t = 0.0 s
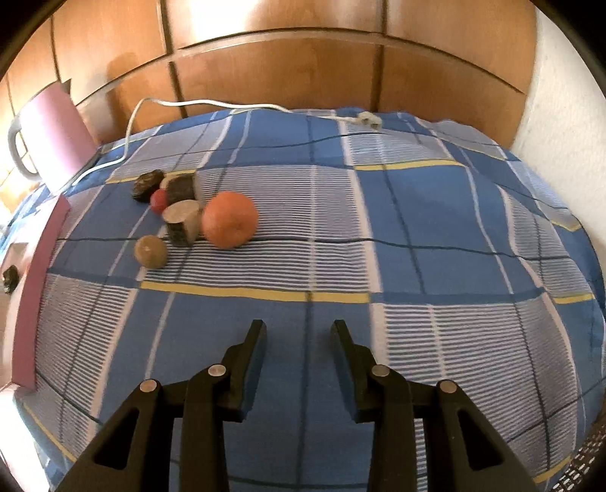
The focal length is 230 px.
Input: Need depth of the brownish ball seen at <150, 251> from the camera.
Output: 0.141 meters
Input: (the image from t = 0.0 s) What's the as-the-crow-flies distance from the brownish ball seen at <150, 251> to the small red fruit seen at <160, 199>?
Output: 0.067 meters
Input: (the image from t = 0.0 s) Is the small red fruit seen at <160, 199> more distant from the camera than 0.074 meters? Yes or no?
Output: yes
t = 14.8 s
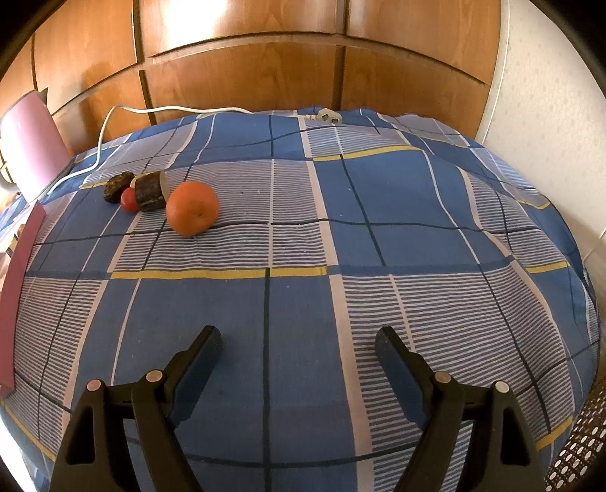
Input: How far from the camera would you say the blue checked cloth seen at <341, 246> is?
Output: 0.158 meters
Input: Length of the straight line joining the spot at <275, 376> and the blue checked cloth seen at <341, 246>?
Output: 0.096 meters
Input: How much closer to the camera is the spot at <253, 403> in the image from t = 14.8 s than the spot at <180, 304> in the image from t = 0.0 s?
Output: 0.043 meters
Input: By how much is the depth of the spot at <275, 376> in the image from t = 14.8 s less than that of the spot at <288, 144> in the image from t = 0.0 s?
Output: 0.154 meters
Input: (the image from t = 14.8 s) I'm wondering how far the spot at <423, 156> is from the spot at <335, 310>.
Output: 0.199 meters
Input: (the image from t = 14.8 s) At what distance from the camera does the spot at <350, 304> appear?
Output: 0.129 meters
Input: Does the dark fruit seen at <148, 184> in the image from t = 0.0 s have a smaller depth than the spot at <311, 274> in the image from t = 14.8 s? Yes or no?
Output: no
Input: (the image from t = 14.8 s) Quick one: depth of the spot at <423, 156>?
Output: 0.206 meters
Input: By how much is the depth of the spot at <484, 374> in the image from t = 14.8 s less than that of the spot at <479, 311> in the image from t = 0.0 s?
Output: 0.029 meters
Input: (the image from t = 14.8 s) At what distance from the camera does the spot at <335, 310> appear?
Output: 0.127 meters
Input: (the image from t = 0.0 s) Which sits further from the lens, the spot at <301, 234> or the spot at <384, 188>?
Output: the spot at <384, 188>
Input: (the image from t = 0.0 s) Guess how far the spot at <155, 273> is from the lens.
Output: 0.152 meters
